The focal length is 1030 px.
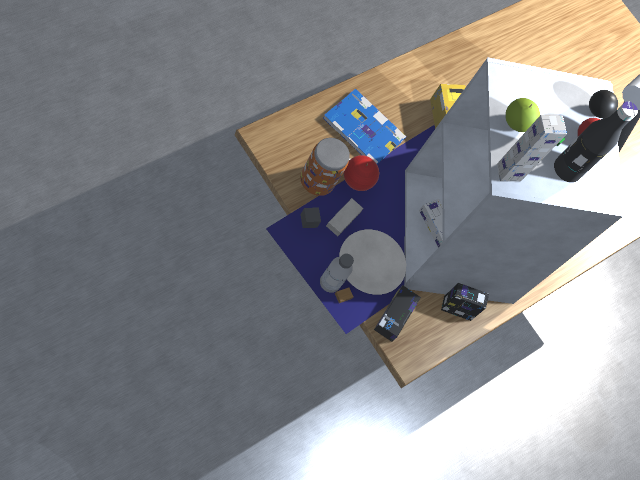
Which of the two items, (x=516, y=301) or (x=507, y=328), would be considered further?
(x=507, y=328)

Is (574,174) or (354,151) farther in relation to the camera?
(354,151)

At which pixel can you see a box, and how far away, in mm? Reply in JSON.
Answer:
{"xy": [397, 313], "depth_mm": 2300}

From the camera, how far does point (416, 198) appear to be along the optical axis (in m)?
2.465

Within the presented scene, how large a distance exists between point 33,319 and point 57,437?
344 millimetres

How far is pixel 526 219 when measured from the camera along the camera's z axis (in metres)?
2.017

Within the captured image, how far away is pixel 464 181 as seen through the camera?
7.294ft

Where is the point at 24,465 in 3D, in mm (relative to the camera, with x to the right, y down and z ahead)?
(-786, 600, 2734)

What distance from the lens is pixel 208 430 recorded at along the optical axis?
2899 mm

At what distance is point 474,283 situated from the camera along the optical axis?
2.326 meters

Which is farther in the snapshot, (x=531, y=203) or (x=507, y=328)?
(x=507, y=328)

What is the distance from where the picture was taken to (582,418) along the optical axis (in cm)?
321.8

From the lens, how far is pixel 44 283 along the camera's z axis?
2944 millimetres

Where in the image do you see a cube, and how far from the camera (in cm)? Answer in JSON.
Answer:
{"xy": [310, 218], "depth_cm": 234.2}

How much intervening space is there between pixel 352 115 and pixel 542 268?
60.9cm

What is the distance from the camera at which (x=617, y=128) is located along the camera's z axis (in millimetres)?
1828

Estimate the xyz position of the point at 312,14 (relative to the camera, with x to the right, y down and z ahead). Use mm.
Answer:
(-26, -783, 3568)

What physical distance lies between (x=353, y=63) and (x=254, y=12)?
14.95 inches

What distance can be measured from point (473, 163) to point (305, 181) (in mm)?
394
